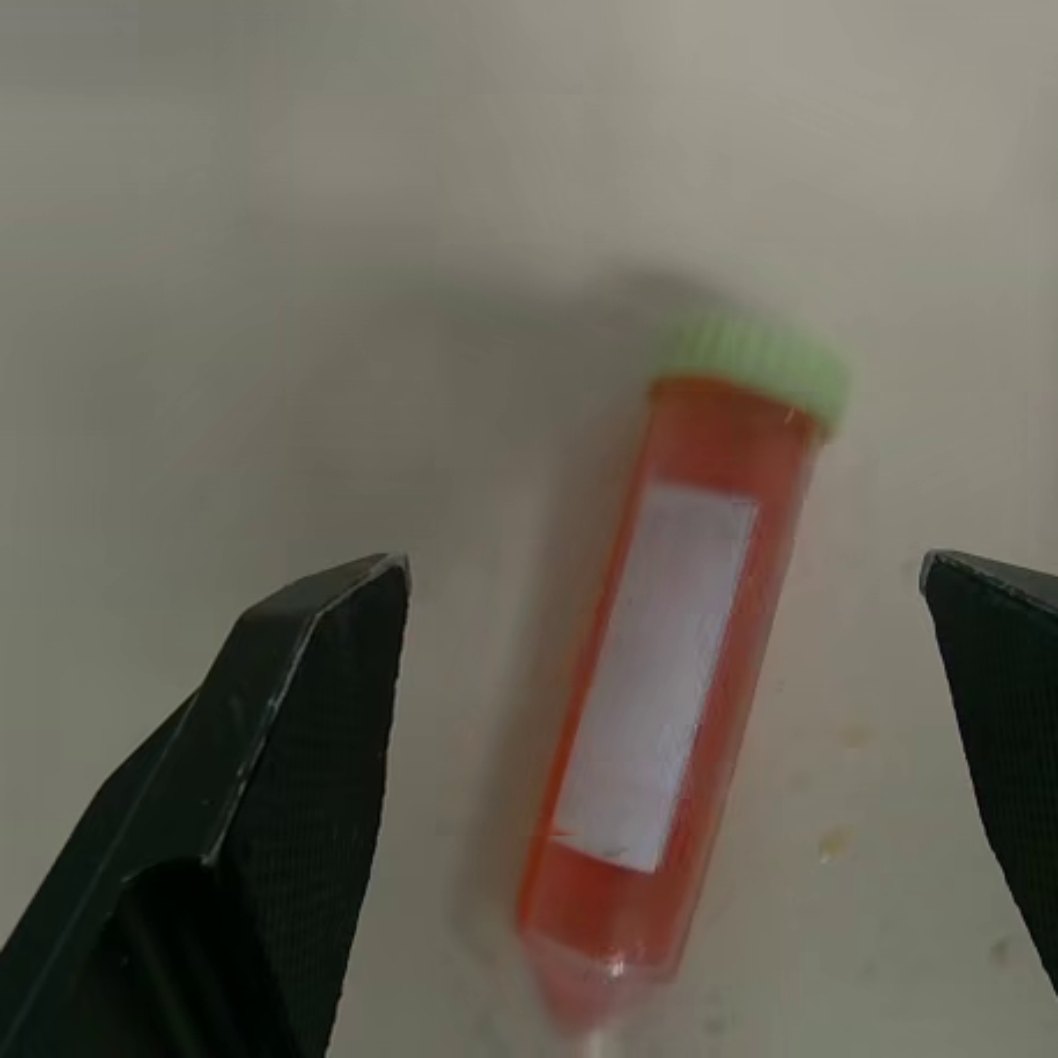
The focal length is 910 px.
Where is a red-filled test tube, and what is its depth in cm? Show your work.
Pixel: (751, 397)
Edge pixels: (581, 651), (750, 700)
Span in the image = sqrt((750 - 581)^2 + (700 - 651)^2) = 176 px
Physical span: about 3.0 cm
Distance = focal length * physical span / span in the image = 910 * 3.0 / 176 = 15.5 cm
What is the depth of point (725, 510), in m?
0.152
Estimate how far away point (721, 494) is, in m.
0.152
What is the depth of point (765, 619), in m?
0.157
